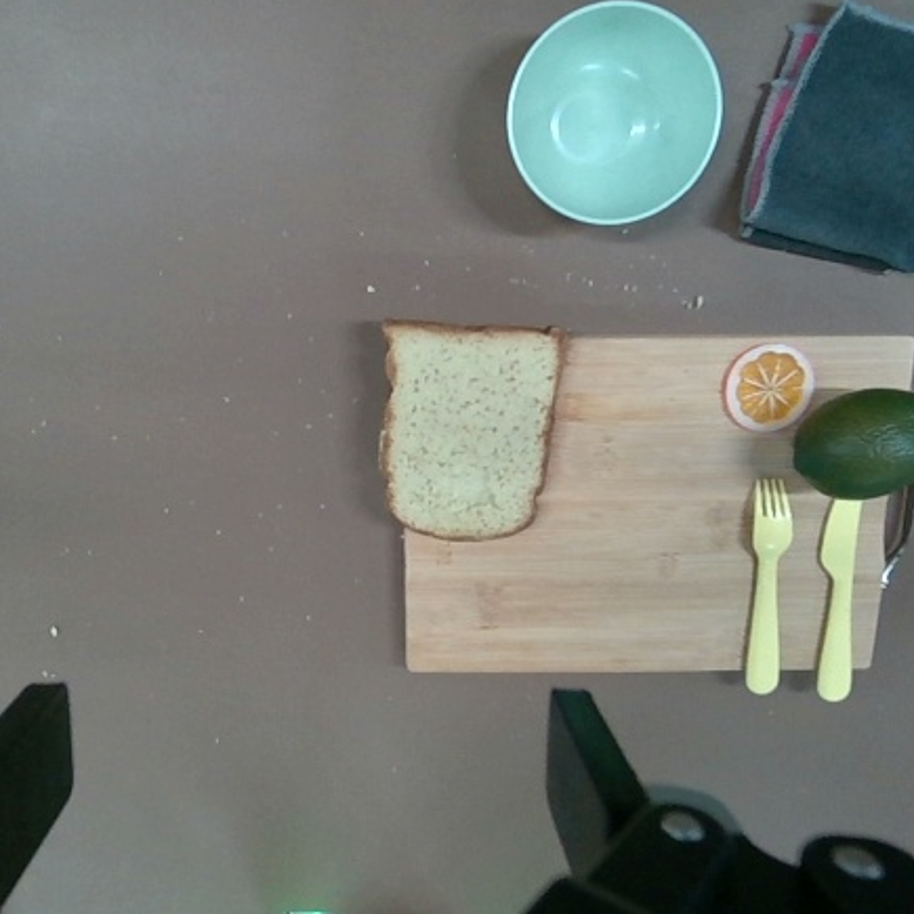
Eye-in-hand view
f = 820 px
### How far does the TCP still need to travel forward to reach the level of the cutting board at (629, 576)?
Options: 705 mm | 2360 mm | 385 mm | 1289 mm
385 mm

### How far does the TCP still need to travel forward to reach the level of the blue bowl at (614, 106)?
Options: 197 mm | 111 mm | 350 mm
350 mm

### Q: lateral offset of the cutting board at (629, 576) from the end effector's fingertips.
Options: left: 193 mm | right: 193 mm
right: 193 mm

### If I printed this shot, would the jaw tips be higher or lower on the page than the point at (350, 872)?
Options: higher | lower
higher

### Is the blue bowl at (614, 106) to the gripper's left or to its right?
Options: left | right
right

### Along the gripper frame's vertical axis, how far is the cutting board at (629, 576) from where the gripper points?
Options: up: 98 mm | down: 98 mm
down: 98 mm

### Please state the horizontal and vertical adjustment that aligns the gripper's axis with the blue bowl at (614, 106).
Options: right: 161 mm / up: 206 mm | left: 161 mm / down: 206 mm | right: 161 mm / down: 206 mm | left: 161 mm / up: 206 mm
right: 161 mm / up: 206 mm

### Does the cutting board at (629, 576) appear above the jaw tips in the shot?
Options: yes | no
yes

